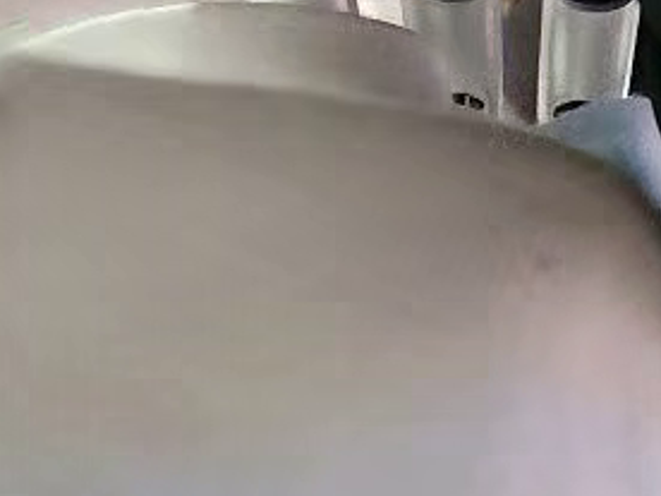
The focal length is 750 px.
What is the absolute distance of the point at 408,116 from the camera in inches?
3.87

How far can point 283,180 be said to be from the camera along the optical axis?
0.099 m

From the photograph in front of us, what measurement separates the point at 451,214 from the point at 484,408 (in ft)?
0.081

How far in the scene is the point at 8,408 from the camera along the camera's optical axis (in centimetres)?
9.6

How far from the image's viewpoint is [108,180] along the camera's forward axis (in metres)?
0.105

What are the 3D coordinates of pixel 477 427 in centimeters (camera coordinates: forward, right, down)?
(8.2, 1.7, 2.0)

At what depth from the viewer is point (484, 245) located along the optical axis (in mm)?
89

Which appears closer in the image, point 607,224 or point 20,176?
point 607,224

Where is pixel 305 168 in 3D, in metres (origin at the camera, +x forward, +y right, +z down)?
(0.099, -0.002, -0.010)

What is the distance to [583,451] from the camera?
0.264 ft

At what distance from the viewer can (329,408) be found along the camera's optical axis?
86 millimetres

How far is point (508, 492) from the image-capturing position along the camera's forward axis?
78 mm

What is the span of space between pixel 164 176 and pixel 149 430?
0.032 m

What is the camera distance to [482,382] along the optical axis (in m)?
0.084

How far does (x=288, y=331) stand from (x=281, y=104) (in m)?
0.031

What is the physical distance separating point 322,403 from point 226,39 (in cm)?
5.0

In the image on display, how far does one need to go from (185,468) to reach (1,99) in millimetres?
59

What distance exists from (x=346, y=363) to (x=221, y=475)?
0.059 feet

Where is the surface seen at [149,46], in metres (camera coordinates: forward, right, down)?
(0.111, -0.023, -0.027)
